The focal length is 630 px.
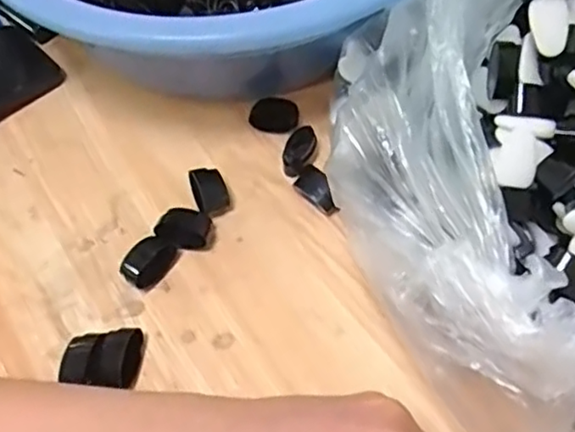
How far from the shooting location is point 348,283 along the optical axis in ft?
1.259

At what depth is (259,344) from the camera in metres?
0.366

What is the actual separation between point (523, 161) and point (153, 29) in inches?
8.61

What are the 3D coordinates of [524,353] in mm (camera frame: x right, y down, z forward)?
(90, 52, 237)

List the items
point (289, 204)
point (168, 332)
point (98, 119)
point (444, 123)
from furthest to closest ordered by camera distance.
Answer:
1. point (98, 119)
2. point (289, 204)
3. point (168, 332)
4. point (444, 123)

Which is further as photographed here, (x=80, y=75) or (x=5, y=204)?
(x=80, y=75)

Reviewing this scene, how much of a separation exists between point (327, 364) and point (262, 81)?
20.9 cm

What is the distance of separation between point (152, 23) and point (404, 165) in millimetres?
163

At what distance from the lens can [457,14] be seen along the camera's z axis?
0.313 metres

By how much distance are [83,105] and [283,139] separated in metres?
0.162

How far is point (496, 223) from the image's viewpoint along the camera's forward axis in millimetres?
272

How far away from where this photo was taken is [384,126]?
1.018 feet

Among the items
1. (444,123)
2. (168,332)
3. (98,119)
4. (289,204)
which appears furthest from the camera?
(98,119)

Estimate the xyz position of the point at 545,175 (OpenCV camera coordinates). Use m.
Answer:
(0.145, -0.023, 0.351)

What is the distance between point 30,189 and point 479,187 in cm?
30.4

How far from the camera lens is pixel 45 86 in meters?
0.488

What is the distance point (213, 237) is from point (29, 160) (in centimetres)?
15.5

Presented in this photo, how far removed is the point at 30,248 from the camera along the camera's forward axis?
1.334 feet

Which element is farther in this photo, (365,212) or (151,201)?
(151,201)

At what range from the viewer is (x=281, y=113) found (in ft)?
1.471

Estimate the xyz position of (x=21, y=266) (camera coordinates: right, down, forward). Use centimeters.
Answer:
(-16.8, 3.2, 40.0)

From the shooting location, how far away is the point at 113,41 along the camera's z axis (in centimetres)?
35.3

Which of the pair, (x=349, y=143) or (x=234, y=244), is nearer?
(x=349, y=143)
